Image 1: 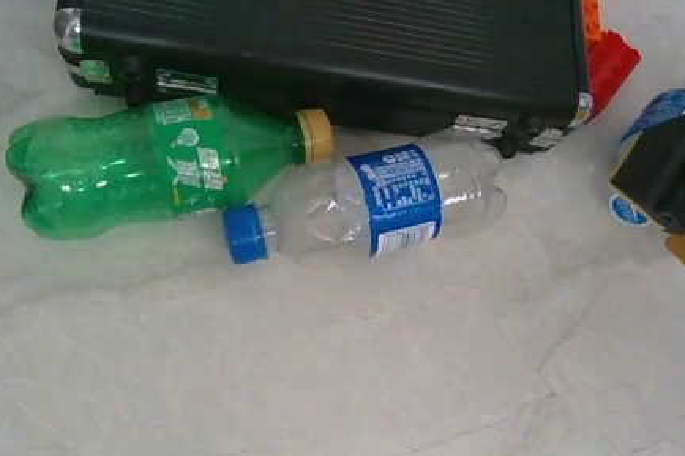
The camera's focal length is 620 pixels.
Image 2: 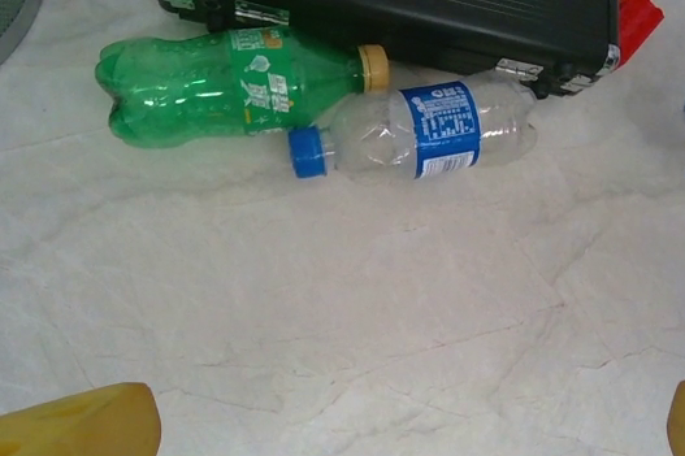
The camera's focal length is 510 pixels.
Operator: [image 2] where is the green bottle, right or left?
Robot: Left.
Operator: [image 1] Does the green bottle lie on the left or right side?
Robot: Left.
